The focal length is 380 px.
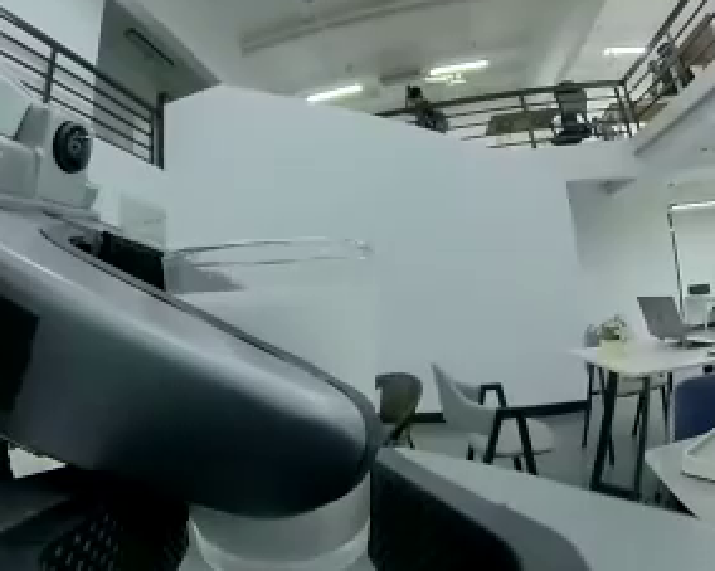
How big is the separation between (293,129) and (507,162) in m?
2.06

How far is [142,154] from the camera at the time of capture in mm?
3890

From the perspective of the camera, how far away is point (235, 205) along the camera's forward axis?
3657 mm

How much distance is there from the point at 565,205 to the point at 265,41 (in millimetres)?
5822

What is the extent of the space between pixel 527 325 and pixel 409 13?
5639mm

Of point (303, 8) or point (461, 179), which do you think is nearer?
point (461, 179)

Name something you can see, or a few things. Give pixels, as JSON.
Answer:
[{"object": "cup", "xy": [283, 320]}]

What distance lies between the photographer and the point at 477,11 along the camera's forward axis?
5917 mm

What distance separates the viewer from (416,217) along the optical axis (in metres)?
3.44

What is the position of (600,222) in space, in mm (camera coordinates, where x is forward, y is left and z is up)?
(5508, -3743, 905)

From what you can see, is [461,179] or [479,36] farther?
[479,36]

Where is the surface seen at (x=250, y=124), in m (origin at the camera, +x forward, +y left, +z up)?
(3.635, 1.073, 1.691)

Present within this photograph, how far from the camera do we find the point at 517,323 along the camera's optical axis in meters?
3.36

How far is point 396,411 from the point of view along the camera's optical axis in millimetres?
2016

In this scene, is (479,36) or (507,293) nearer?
(507,293)

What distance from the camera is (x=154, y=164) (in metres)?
3.83

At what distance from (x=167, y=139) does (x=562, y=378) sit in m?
4.76

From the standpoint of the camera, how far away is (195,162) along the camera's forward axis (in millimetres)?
3737
